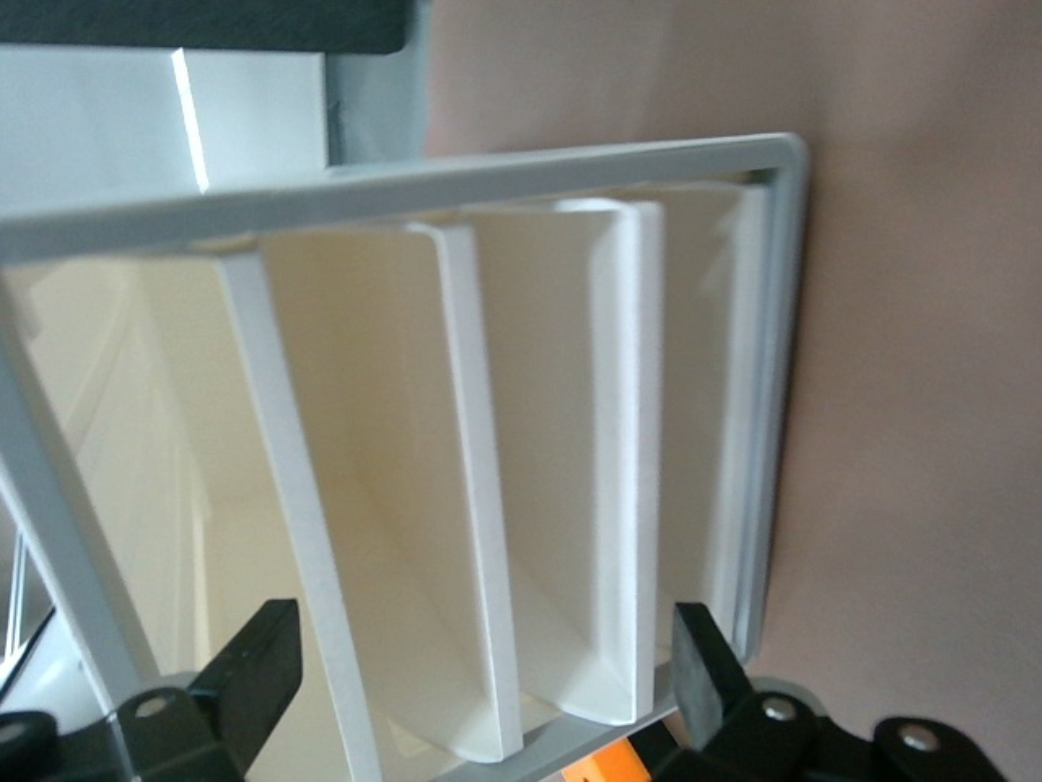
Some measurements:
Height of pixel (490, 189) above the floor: 15.1 cm.
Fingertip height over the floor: 19.1 cm.
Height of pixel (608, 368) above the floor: 9.3 cm.
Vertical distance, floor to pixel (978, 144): 0.0 cm.
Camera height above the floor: 23.9 cm.
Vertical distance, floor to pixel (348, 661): 21.7 cm.
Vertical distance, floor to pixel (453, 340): 16.3 cm.
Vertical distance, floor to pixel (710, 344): 3.3 cm.
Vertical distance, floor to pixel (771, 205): 2.0 cm.
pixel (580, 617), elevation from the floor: 9.4 cm.
